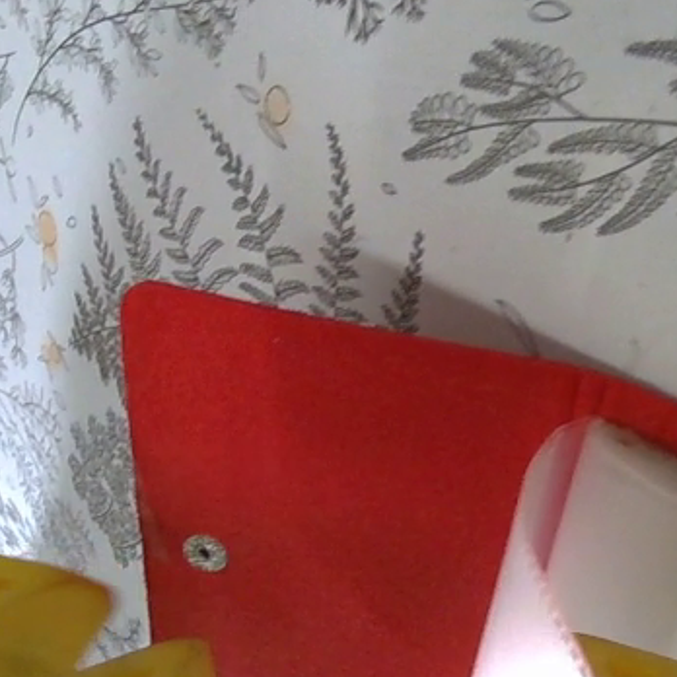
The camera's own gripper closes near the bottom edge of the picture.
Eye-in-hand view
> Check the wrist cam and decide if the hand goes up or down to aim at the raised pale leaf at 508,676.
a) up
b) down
b) down
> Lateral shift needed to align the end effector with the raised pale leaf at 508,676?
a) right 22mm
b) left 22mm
a) right 22mm
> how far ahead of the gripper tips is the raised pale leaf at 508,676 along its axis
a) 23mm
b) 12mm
a) 23mm
